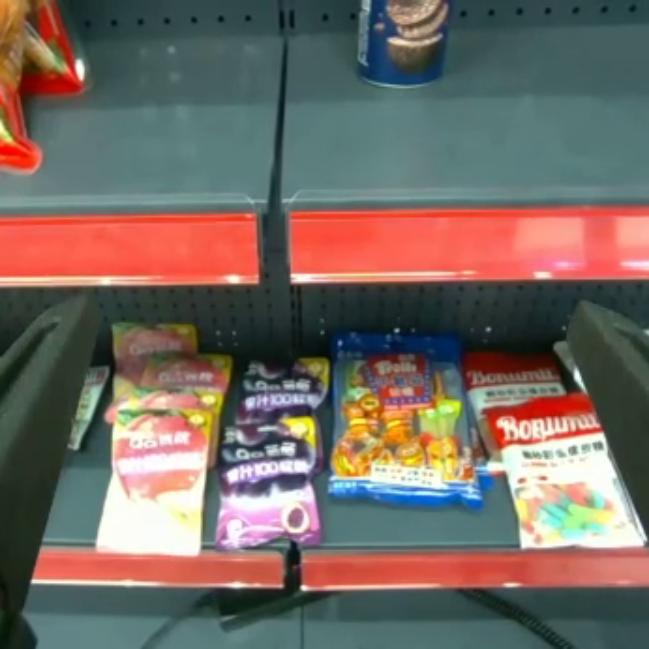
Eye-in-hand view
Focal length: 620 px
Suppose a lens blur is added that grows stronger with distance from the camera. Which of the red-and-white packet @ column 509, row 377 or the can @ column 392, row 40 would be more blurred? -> the red-and-white packet
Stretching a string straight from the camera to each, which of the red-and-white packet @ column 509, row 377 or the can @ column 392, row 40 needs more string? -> the red-and-white packet
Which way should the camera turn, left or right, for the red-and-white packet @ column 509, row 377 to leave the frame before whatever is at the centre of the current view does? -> left
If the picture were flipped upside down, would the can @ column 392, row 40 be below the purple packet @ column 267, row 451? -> yes
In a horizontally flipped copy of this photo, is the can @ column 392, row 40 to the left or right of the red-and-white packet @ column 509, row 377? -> right
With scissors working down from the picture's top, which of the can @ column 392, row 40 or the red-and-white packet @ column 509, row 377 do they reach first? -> the can
